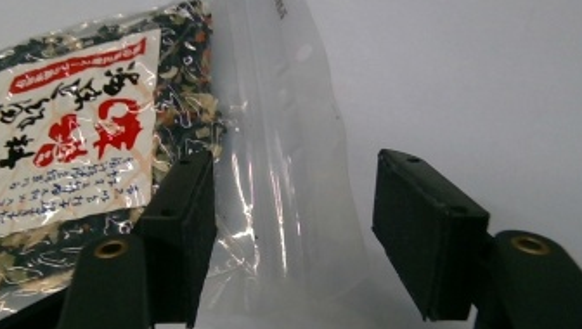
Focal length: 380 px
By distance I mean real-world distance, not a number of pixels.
Please determine how far apart pixel column 523, row 180 and pixel column 300, row 18 are. 12.7 cm
How far away does pixel column 523, row 180 sit from the point where this was shot? 13.1 cm
How far does the camera sit from pixel column 182, row 203? 7.4 cm
How far does the camera sit from pixel column 186, row 270? 7.1 cm
Pixel column 300, row 18 vs pixel column 70, row 215: is the first one farther from the camera? Yep
From where this photo was taken, how far away is pixel column 326, row 213? 13.7 cm
Calculate the distance from pixel column 326, row 213 to pixel column 70, row 215. 9.6 cm
What is the depth value of pixel column 99, row 139? 15.1 cm
